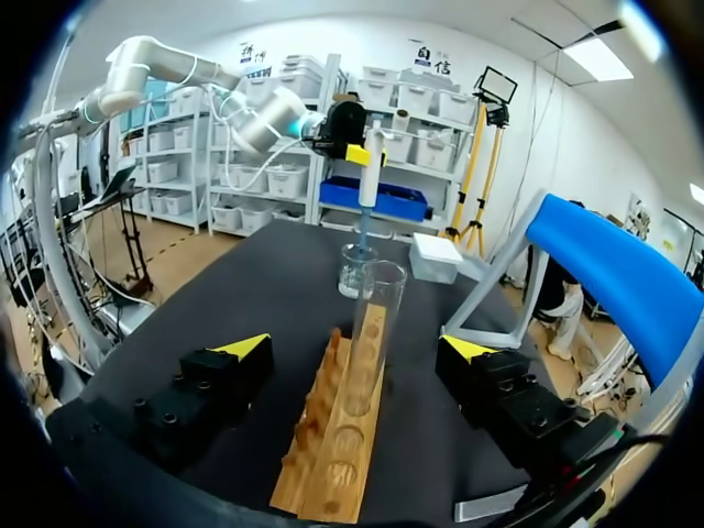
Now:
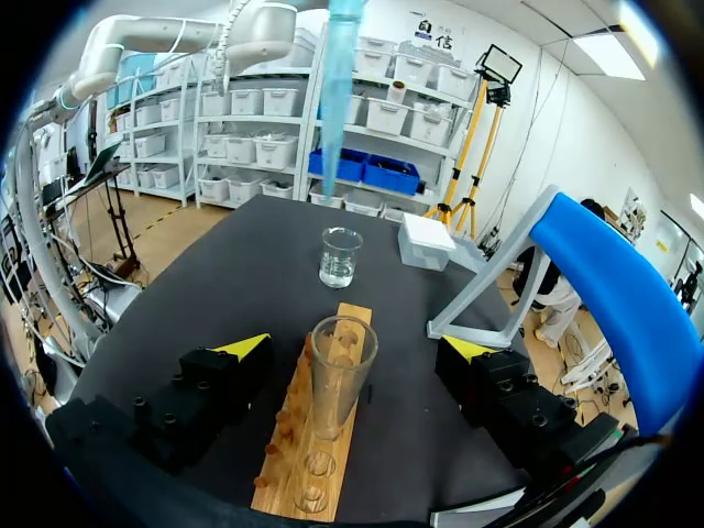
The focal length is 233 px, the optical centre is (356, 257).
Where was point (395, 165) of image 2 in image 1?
[402, 192]
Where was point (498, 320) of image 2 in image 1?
[507, 324]
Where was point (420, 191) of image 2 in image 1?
[428, 217]
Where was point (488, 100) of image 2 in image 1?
[488, 122]
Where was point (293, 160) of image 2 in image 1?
[304, 189]
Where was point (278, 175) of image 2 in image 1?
[290, 204]
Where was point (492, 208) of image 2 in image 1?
[499, 229]
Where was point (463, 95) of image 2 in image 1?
[464, 119]
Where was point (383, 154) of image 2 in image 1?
[390, 182]
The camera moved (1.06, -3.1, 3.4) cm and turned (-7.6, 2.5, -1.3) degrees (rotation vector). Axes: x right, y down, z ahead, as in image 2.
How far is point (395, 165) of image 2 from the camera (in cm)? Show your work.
Same point in image 1: (402, 192)
Lens distortion: small
Corrected for the turn = (402, 192) rotated by (7.6, -2.5, 1.3) degrees = (395, 159)
Parallax in y = 159 − 165 = -6 px, too small to triangulate
Estimated depth ≈ 202.4 cm
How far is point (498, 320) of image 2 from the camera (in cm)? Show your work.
Same point in image 1: (507, 324)
Lens distortion: too large to triangulate
Estimated depth ≈ 38.6 cm
